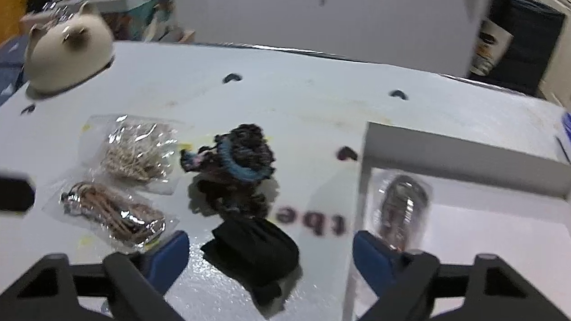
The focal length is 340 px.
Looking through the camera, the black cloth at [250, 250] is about 25.5 cm away.
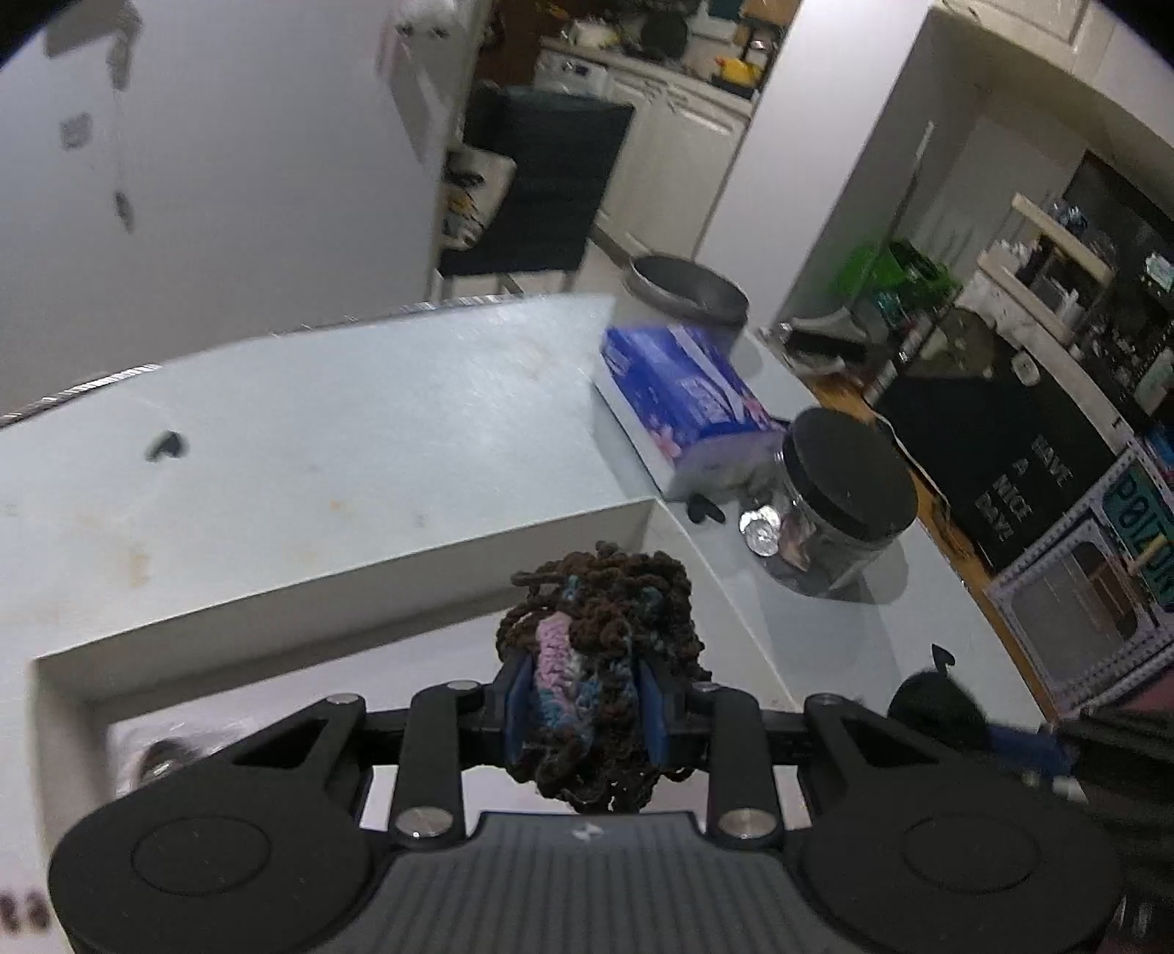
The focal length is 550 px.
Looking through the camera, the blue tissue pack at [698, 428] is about 31.4 cm away.
